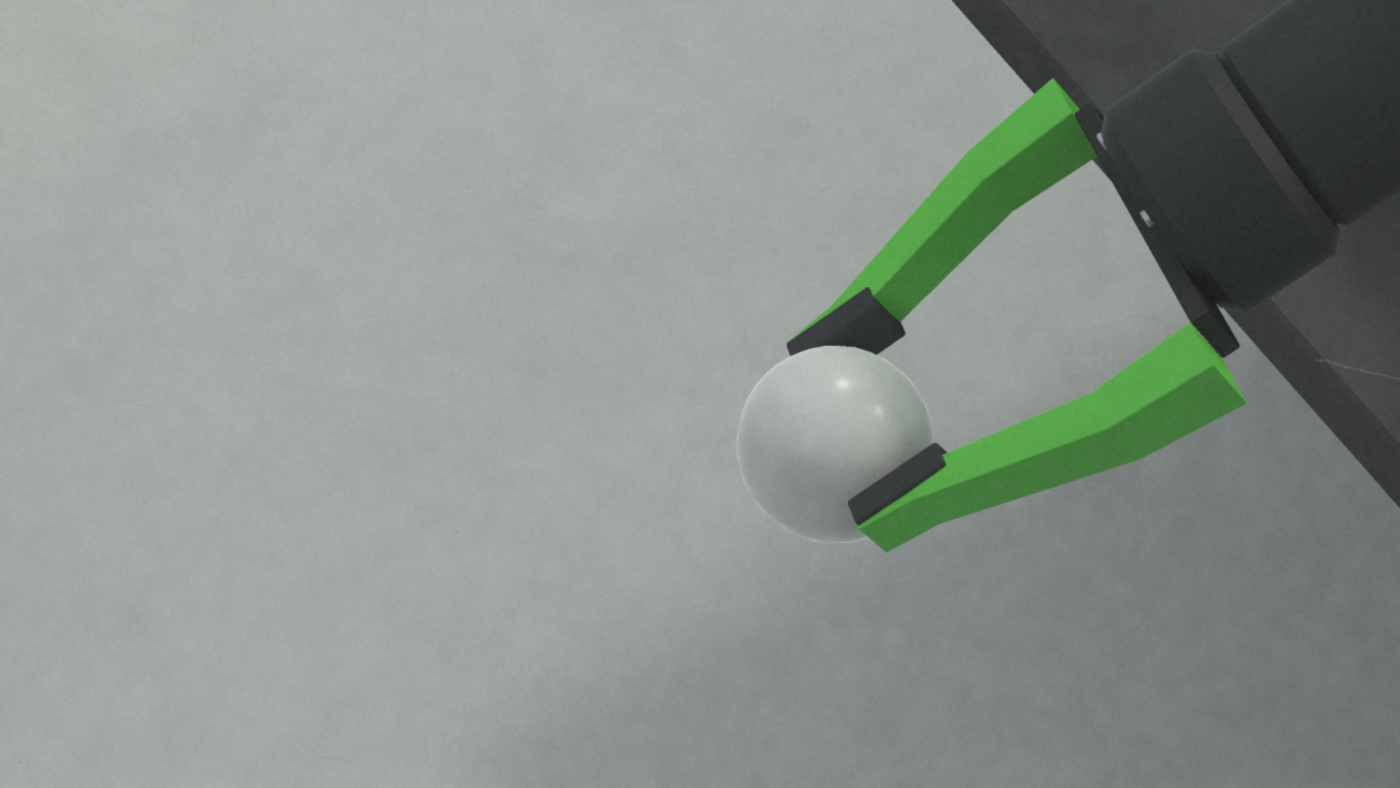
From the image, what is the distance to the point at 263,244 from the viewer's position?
5.776ft

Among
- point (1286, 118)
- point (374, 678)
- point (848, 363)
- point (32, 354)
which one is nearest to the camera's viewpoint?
point (1286, 118)

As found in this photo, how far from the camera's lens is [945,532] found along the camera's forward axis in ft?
5.340

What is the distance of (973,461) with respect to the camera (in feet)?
2.306

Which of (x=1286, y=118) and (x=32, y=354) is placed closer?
(x=1286, y=118)

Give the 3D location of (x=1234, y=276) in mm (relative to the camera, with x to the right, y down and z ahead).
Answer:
(142, -31, 690)

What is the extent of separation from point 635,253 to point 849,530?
3.374ft

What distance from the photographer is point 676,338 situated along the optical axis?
5.614 feet

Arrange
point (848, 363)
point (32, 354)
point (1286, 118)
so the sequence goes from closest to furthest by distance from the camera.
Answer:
1. point (1286, 118)
2. point (848, 363)
3. point (32, 354)

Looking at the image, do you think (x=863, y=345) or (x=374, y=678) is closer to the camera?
(x=863, y=345)

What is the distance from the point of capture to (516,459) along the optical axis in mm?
1664

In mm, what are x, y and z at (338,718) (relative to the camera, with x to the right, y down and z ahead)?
(-218, 196, 1569)

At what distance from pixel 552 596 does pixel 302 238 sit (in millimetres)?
329

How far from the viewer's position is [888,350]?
5.584ft

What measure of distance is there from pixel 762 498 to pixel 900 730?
2.765ft

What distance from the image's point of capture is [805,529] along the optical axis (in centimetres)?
73.5

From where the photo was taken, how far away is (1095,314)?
5.621 ft

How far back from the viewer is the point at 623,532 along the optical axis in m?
1.633

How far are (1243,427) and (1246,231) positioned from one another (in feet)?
3.296

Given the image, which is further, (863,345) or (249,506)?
(249,506)

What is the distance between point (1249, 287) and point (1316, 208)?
0.090ft

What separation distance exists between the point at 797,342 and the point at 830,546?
0.868 m

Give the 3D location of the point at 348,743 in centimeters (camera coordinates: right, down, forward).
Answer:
(-21.1, 21.0, 156.0)
